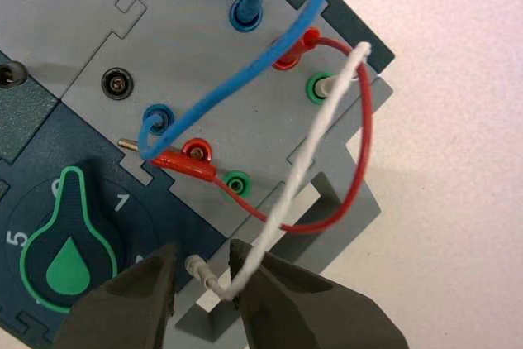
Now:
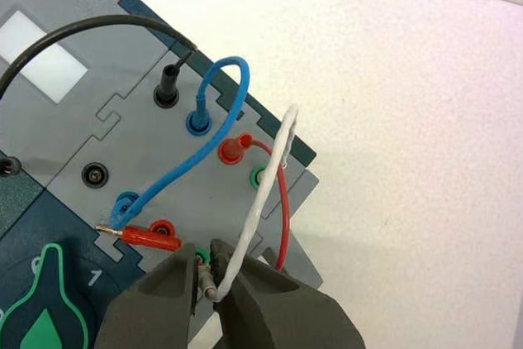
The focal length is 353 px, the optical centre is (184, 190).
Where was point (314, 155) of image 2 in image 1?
[391, 58]
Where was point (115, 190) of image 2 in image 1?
[142, 102]
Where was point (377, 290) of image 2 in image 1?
[428, 215]
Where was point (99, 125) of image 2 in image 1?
[120, 18]
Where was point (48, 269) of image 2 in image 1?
[69, 194]
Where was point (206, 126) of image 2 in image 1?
[255, 19]
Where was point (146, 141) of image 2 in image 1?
[178, 40]
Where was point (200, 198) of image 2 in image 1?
[243, 113]
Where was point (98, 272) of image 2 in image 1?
[125, 196]
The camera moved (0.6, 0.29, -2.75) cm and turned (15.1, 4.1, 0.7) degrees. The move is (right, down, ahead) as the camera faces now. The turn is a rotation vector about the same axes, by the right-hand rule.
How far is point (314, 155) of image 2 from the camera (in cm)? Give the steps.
In image 1: (391, 58)
Lens distortion: small
Corrected for the turn = (391, 58) rotated by (-15.1, -4.1, -0.7) degrees = (347, 157)
Parallax in x = 347 - 314 = 33 px
Pixels from centre = 347 - 184 = 163 px
Depth = (focal length × move right - pixels from centre × move ahead) / parallax = (353 × 0.6 - 163 × (-2.75)) / 33 = (211.8 - (-448.25)) / 33 = 660.05 / 33 = 20.0 cm
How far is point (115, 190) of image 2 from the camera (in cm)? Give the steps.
In image 1: (142, 102)
Lens distortion: small
Corrected for the turn = (142, 102) rotated by (-15.1, -4.1, -0.7) degrees = (117, 197)
Parallax in y = 197 - 190 = 7 px, too small to triangulate
Depth ≈ 18.4 cm
